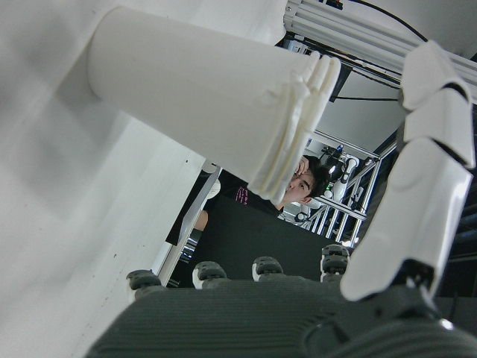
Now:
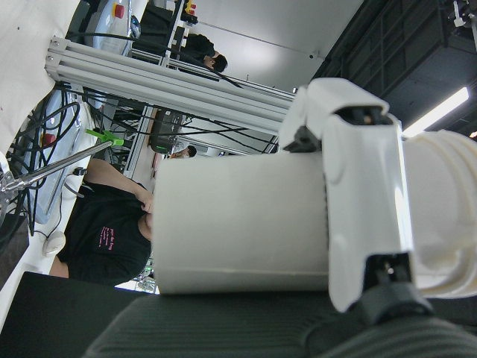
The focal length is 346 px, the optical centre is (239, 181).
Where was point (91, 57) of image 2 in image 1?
[317, 10]
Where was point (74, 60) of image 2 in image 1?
[305, 12]
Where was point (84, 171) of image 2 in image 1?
hidden
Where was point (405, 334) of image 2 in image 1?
on the gripper
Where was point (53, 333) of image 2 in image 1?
[239, 250]
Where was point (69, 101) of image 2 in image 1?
hidden
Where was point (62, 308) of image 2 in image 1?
[249, 231]
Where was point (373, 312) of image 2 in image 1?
on the gripper
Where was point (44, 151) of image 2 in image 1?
hidden
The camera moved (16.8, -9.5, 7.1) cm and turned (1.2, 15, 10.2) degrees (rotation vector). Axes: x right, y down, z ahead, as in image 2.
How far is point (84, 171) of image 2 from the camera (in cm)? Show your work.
Match in image 1: hidden, so can't triangulate
Depth by eye ~ 111.4 cm
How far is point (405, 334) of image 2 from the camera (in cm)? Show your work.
Match in image 1: it moves with the camera, so can't triangulate
Depth by eye ~ 6.7 cm
